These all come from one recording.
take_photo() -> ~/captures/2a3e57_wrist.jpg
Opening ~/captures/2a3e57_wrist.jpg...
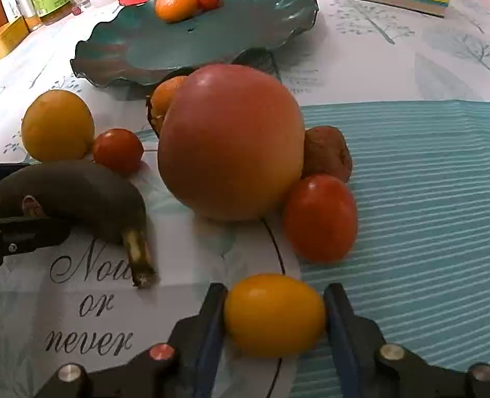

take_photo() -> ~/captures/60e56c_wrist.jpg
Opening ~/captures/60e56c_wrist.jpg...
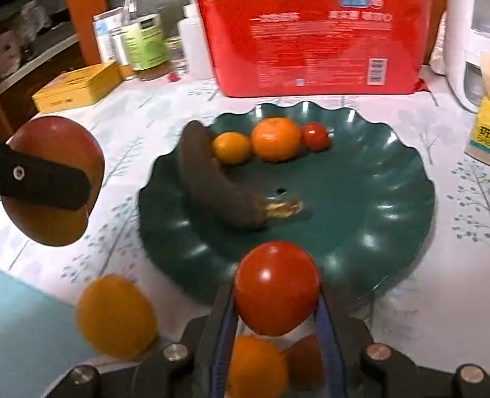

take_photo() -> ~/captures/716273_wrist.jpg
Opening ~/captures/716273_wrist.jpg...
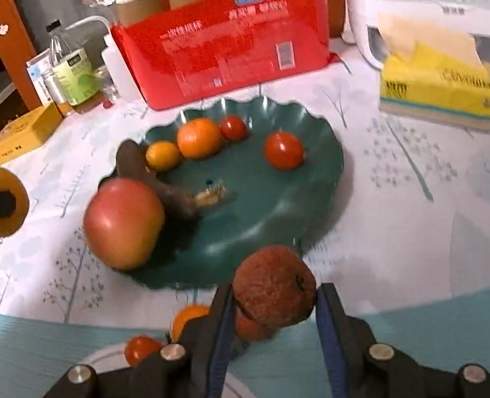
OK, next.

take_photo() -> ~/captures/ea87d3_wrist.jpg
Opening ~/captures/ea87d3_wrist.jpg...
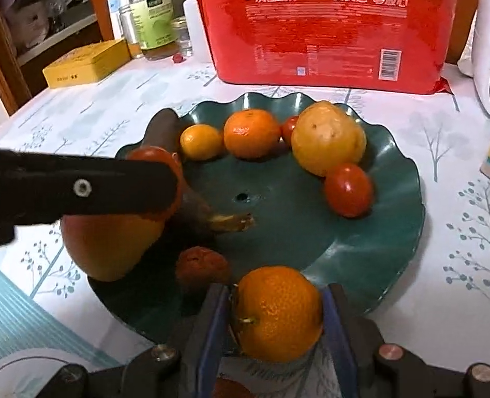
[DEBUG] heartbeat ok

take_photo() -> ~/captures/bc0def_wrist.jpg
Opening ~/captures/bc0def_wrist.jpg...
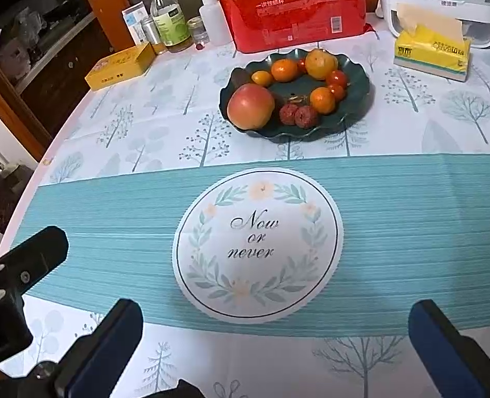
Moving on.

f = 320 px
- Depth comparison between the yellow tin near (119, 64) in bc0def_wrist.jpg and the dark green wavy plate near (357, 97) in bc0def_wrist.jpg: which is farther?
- The more distant is the yellow tin.
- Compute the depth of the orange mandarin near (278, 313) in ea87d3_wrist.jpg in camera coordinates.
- The camera is 10.7 cm from the orange mandarin near (278, 313) in ea87d3_wrist.jpg.
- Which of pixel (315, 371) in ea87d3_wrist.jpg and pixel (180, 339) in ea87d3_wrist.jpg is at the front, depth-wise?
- That's pixel (180, 339) in ea87d3_wrist.jpg.
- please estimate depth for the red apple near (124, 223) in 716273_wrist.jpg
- 20.7 cm, roughly.
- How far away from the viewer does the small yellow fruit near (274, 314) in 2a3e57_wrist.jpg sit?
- The camera is 9.7 cm from the small yellow fruit near (274, 314) in 2a3e57_wrist.jpg.
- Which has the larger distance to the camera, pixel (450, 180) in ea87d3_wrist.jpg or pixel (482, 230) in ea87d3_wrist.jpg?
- The more distant is pixel (450, 180) in ea87d3_wrist.jpg.
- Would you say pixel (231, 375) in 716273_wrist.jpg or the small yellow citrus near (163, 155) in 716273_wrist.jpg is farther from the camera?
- The small yellow citrus near (163, 155) in 716273_wrist.jpg is the more distant one.
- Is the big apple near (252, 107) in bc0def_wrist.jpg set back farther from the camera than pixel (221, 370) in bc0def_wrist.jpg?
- Yes
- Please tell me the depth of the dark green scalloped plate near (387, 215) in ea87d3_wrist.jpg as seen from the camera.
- It's about 18.9 cm away.
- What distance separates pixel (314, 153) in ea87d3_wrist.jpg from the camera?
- It's 21.1 cm away.
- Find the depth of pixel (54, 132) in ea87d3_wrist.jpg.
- It's about 39.2 cm away.
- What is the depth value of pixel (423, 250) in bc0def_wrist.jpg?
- Depth: 29.4 cm.
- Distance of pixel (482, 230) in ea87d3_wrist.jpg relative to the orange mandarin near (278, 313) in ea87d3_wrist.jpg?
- 17.5 cm
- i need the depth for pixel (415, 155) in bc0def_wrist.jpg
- Approximately 36.8 cm.
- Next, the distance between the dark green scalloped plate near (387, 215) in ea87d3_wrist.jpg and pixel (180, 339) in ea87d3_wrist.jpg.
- Around 15.4 cm, point to point.
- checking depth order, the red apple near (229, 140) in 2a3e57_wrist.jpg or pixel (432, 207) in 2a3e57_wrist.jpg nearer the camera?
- The red apple near (229, 140) in 2a3e57_wrist.jpg, I think.
